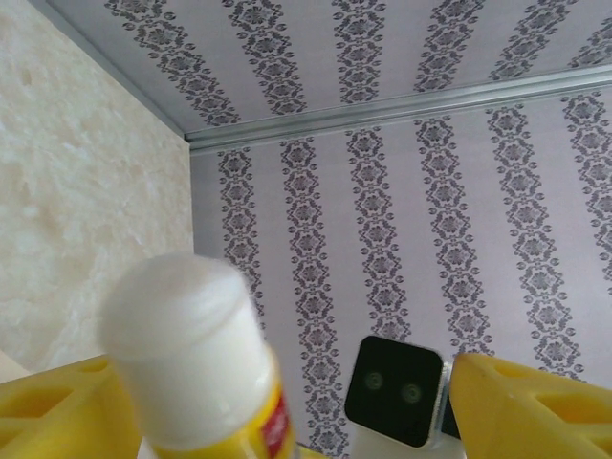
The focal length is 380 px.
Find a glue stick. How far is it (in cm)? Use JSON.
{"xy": [179, 334], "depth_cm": 5.1}
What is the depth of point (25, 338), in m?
0.320
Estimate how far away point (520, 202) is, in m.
0.680
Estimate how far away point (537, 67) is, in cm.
65.8
